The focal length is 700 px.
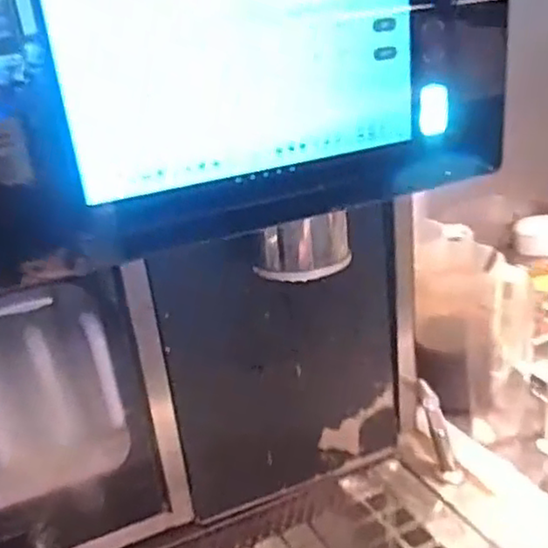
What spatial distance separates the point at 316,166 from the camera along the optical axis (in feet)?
1.973

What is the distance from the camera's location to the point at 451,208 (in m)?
1.496

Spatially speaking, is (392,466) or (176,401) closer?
(176,401)

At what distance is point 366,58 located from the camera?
58.9 cm

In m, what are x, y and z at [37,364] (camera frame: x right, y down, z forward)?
(-0.255, 0.099, 0.769)

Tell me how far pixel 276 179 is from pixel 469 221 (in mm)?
1001

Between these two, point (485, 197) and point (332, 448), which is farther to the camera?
point (485, 197)

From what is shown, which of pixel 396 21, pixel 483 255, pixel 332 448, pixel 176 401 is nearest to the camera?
pixel 396 21

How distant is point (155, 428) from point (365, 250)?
32.4 cm

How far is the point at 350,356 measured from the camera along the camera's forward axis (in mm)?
892

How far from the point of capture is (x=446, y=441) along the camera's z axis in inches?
36.56

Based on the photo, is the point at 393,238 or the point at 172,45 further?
the point at 393,238

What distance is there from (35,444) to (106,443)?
0.077m

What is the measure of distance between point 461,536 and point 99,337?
48.9 cm

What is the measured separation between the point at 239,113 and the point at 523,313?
0.571 m

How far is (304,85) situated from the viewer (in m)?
0.574

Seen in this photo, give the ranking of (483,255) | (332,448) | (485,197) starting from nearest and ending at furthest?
(332,448) → (483,255) → (485,197)

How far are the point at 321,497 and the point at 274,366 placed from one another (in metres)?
0.205

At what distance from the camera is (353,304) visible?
34.22 inches

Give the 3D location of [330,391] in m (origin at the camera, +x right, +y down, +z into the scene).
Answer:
(0.073, 0.152, 0.897)

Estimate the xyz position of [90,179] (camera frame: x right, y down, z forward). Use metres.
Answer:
(-0.132, -0.068, 0.519)

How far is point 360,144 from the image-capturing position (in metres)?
0.609

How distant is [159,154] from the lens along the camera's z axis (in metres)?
0.541
